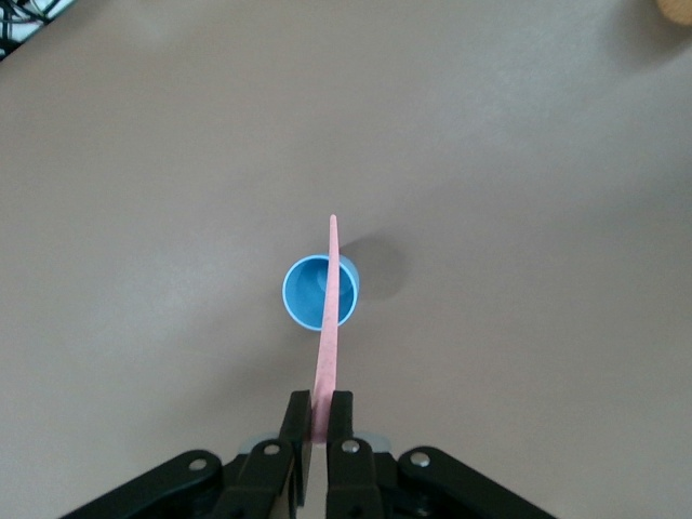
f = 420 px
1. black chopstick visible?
No.
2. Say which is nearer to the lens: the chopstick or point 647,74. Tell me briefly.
It's the chopstick.
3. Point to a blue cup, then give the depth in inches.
308,294, 19.6 inches
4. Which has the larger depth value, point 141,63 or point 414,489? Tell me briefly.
Point 141,63 is deeper.
